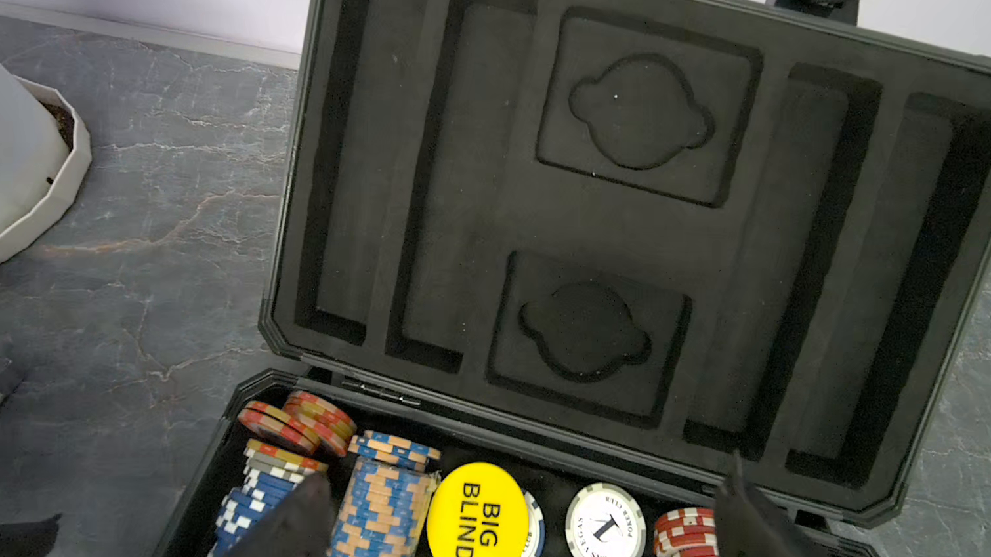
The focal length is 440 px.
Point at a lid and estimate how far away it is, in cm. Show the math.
Location: (646, 206)
Opposite edges: (291, 138), (969, 306)
Apparent span = √((969 - 291)² + (306 - 138)²) = 699 px
Actual span ≈ 31.8 cm
Depth = focal length × actual span / apparent span = 440 × 31.8 / 699 = 20.0 cm
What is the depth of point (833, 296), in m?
0.194
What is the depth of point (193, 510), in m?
0.199
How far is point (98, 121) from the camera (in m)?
0.345
